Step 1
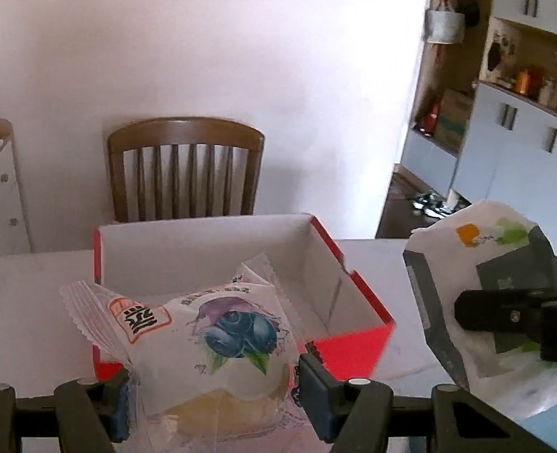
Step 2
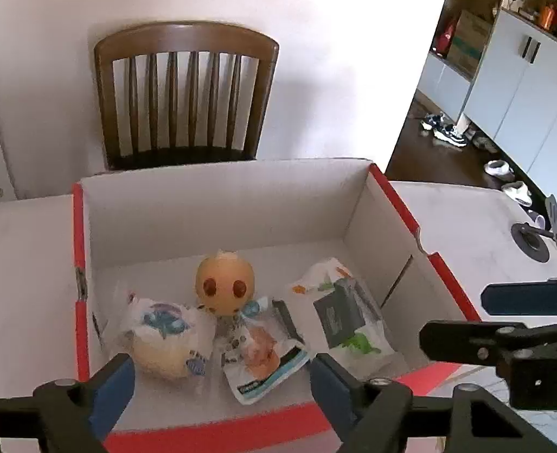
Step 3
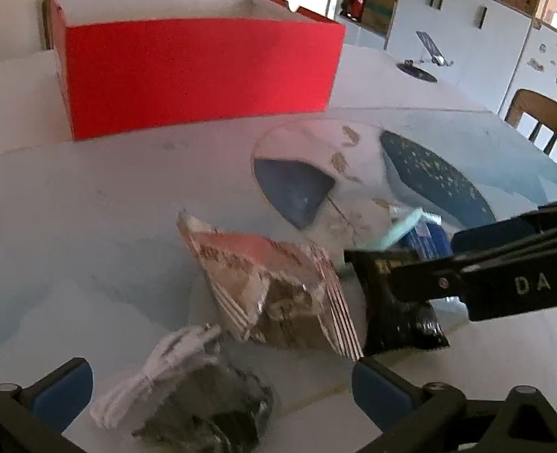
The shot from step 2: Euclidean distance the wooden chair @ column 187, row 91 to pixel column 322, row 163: 76.7 centimeters
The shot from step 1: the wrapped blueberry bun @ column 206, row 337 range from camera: 11.9 centimeters
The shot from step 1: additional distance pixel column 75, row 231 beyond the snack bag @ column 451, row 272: 100.0 centimeters
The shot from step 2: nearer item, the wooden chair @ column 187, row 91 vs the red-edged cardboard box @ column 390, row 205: the red-edged cardboard box
